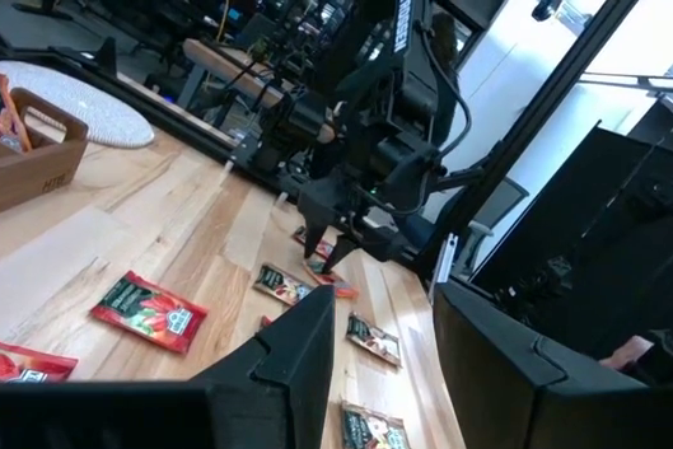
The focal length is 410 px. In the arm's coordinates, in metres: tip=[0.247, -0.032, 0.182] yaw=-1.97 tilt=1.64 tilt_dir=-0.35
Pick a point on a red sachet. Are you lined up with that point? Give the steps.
Red sachet: pixel (139, 305)
Going straight down, the gripper lands: below the image
Error right in the image ~ -0.097 m
Error up in the image ~ 0.200 m
Image right, in the arm's axes = (cos(yaw), sin(yaw)) = (cos(-1.97), sin(-1.97)) = (-0.389, -0.921)
Image up, in the arm's axes = (-sin(yaw), cos(yaw)) = (0.921, -0.389)
Move = error right * image right + error up * image up = -0.097 * (-0.389, -0.921) + 0.200 * (0.921, -0.389) = (0.222, 0.012) m
Target = tip + move = (0.247, -0.032) + (0.222, 0.012) = (0.469, -0.020) m
Length of the move = sqrt(0.222**2 + 0.012**2) = 0.222 m
Lined up (within 0.02 m)? 0.222 >= 0.02, so no
